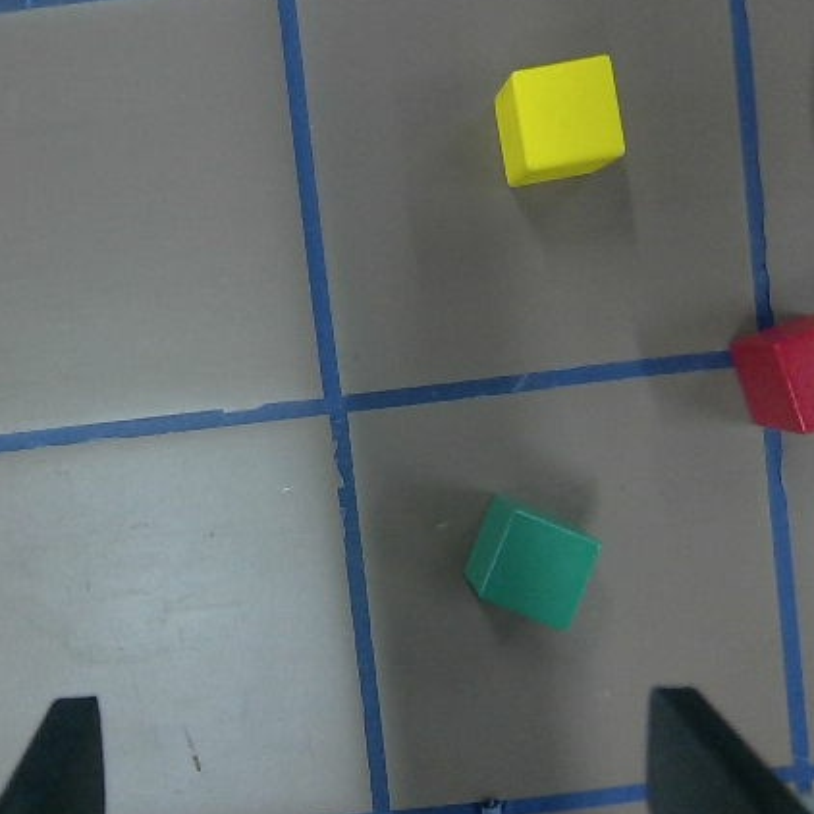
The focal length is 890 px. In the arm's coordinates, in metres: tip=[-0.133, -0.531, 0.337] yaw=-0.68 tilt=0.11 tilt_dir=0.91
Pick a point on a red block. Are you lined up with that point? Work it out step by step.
Red block: at (809, 373)
Spot straight below the gripper: (328, 489)
Error right in the picture ≈ 0.241 m
Error up in the picture ≈ 0.060 m
Picture right, in the arm's axes = (cos(yaw), sin(yaw)) = (cos(-0.68), sin(-0.68)) = (0.778, -0.629)
Picture up, in the arm's axes = (-sin(yaw), cos(yaw)) = (0.629, 0.778)
Move = error right · picture right + error up · picture up = 0.241 · (0.778, -0.629) + 0.060 · (0.629, 0.778) = (0.225, -0.105) m
Goal = tip + move = (-0.133, -0.531) + (0.225, -0.105) = (0.092, -0.636) m
Distance to move = √(0.225² + (-0.105)²) = 0.248 m
Lined up (within 0.02 m)? 0.248 ≥ 0.02, so no
